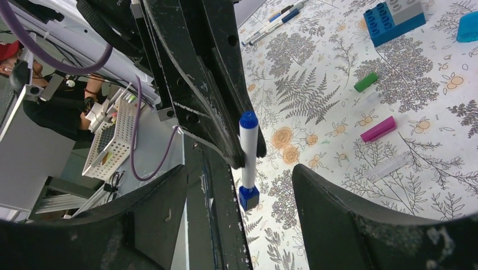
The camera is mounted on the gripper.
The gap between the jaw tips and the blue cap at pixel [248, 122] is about 36 mm.
